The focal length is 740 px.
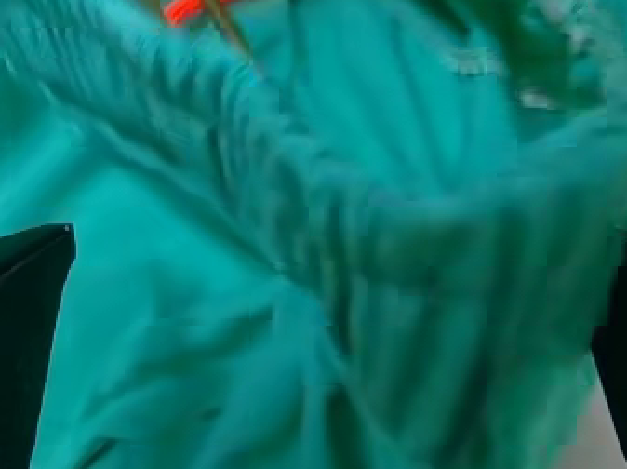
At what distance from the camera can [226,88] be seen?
84 millimetres

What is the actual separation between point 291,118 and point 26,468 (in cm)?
5.1

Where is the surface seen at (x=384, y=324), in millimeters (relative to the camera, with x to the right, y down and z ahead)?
(7, 9, 80)

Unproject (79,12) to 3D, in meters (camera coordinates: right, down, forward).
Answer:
(-0.030, -0.029, 0.091)

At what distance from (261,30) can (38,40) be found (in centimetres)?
6.8

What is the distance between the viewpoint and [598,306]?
8.6cm

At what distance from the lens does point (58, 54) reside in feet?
0.330

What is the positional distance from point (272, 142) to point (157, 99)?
0.063 feet

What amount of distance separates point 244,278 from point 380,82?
48 millimetres

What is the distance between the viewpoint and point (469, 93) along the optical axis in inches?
5.67

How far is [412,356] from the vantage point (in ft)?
0.265

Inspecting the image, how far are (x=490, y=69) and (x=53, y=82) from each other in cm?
8.2

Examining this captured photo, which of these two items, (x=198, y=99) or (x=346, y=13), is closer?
(x=198, y=99)

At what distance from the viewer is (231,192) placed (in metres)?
0.093

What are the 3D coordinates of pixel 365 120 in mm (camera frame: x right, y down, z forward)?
(10, -23, 146)

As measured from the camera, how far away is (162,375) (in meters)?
0.127

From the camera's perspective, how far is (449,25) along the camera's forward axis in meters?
0.147

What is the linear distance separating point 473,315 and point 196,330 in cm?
6.1

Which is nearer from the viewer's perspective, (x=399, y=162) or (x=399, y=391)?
(x=399, y=391)

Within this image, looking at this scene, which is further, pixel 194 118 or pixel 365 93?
pixel 365 93

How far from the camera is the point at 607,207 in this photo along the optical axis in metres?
0.081
